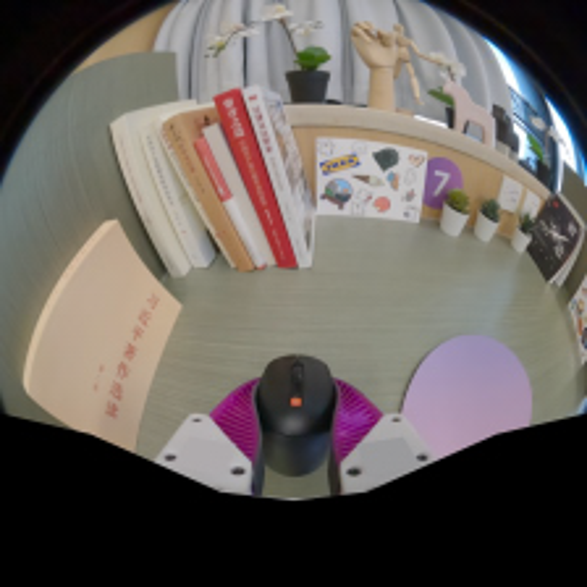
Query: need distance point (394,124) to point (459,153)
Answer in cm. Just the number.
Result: 15.4
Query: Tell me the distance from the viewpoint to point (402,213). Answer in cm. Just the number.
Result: 39.8
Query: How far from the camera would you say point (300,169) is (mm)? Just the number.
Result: 330
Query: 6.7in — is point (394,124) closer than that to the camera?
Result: no
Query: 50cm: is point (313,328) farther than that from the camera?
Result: no
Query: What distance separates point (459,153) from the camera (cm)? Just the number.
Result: 29.0
